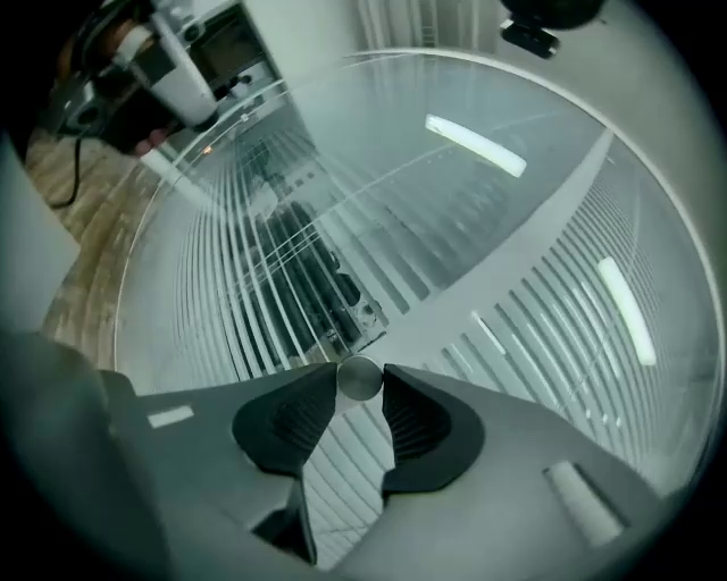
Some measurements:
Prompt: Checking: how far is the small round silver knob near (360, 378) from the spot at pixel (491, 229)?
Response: 193mm

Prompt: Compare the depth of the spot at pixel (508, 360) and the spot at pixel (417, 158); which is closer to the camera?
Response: The spot at pixel (508, 360)

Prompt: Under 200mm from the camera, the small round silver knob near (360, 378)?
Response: Yes

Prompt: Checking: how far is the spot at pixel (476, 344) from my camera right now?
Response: 125mm

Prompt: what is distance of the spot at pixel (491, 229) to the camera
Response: 156mm

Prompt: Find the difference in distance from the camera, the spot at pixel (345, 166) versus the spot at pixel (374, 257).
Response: 59mm

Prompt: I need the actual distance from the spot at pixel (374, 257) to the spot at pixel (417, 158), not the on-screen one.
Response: 174mm

